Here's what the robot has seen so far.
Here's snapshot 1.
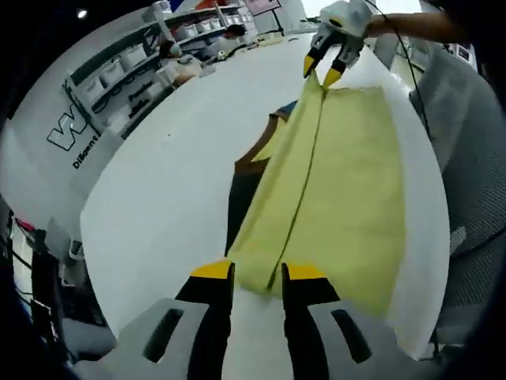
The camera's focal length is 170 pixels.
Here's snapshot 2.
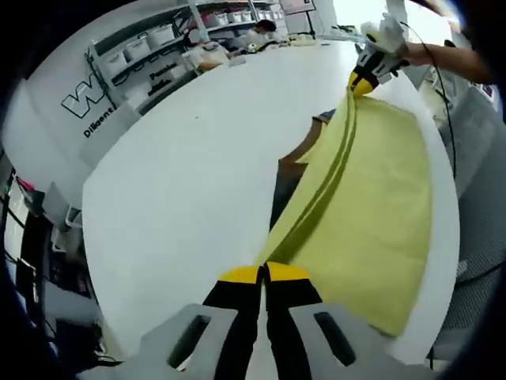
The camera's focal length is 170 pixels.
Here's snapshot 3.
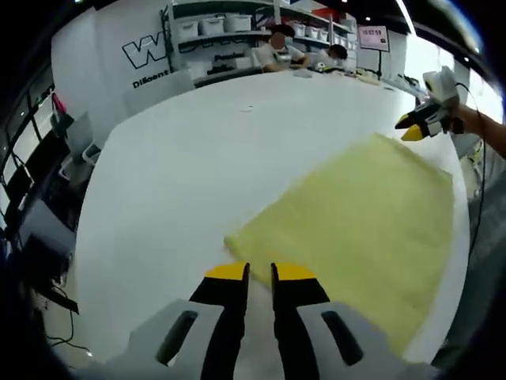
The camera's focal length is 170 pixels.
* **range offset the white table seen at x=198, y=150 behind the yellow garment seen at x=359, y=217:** 12.3 centimetres
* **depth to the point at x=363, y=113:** 36.9 centimetres
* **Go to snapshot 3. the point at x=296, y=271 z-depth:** 9.1 centimetres
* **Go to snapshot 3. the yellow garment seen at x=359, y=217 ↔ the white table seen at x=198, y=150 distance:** 26.8 centimetres
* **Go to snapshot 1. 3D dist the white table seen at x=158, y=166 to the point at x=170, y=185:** 9.8 centimetres
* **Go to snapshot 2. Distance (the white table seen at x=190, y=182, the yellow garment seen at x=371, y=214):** 25.1 centimetres
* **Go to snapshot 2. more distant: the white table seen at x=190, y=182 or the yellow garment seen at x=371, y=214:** the white table
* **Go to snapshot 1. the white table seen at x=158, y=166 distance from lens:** 33.1 centimetres
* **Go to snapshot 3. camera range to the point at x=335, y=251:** 13.4 centimetres
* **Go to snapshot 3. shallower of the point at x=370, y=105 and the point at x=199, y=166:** the point at x=199, y=166
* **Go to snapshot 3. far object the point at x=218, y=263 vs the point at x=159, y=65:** the point at x=159, y=65
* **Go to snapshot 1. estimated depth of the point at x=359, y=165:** 17.1 centimetres
